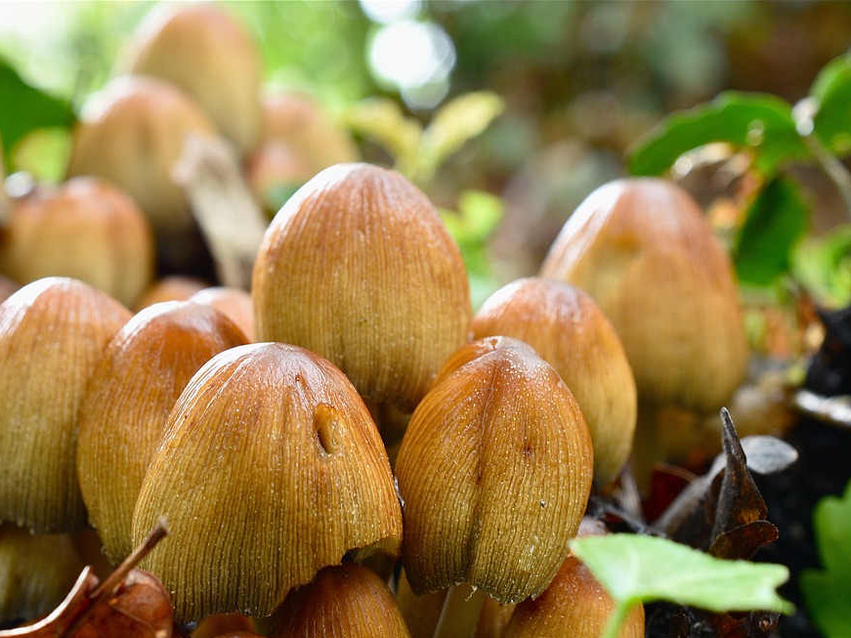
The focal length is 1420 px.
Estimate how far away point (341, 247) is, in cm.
15.6
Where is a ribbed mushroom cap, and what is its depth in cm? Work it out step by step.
Location: (264, 481)
Opposite edges: (177, 618), (337, 368)
Span in the image = sqrt((337 - 177)^2 + (618 - 368)^2) = 297 px
Physical span ≈ 2.9 cm
Distance from the camera = focal length * physical span / span in the image = 1420 * 2.9 / 297 = 13.9 cm
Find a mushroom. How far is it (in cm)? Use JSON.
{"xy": [486, 502], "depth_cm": 14.4}
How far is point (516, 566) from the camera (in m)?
0.144
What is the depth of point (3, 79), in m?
0.289
